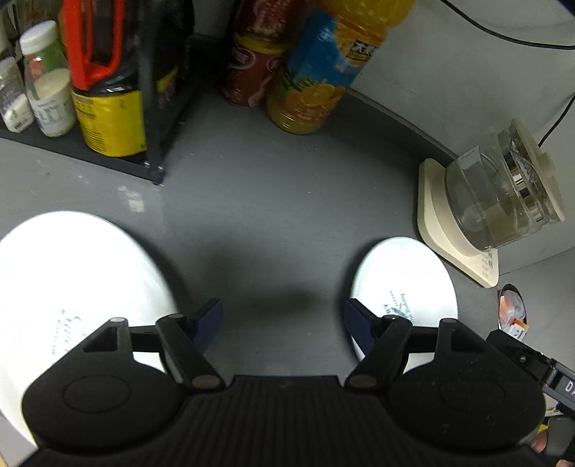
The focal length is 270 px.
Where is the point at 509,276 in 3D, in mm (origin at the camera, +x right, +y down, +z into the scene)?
(482, 80, 422)

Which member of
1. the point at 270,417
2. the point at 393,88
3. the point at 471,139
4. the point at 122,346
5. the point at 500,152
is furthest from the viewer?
the point at 471,139

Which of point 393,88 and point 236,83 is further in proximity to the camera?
point 393,88

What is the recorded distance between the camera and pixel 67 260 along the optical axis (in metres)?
0.172

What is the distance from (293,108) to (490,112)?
297 millimetres

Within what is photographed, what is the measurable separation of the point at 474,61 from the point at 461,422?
14.87 inches

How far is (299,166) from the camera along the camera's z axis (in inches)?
11.77

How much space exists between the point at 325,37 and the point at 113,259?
260 millimetres

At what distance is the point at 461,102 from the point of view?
0.283 m

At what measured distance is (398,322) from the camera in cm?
9.4

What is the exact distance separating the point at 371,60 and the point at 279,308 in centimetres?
31.4

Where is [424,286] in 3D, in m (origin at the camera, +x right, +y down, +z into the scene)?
(0.169, 0.057, 0.289)

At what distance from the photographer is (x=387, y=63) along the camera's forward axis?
270mm

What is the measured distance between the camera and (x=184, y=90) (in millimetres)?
211

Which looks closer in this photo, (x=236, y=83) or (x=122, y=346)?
(x=122, y=346)

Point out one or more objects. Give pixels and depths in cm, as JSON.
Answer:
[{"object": "larger plate", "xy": [79, 273], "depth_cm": 17.5}]

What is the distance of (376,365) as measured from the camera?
66 mm

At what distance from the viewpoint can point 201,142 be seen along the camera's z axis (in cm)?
26.6
